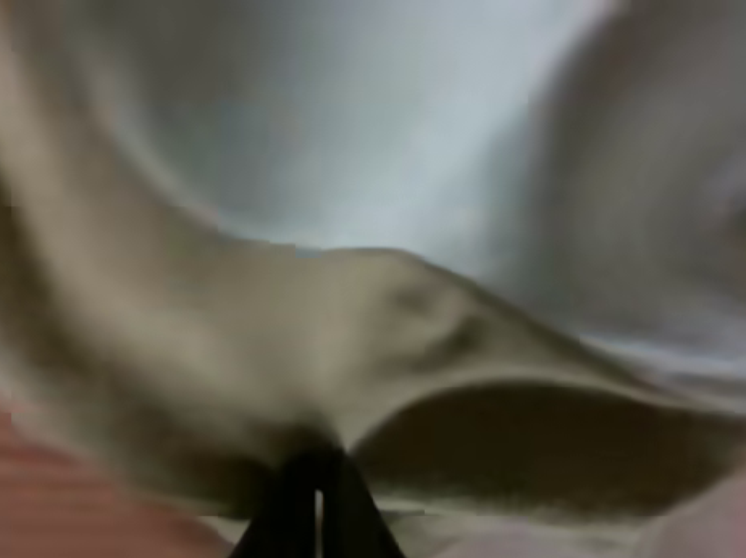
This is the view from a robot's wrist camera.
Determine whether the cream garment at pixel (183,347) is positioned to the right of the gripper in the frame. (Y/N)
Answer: N.
